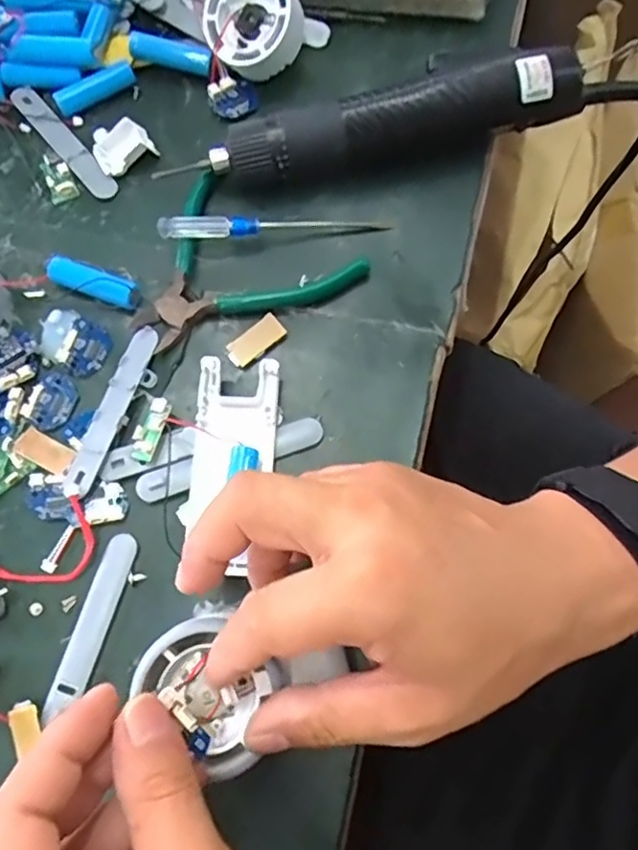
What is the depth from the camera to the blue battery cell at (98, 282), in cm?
34.4
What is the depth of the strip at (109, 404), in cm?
32.5
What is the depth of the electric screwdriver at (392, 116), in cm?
34.6
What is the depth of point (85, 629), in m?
0.296
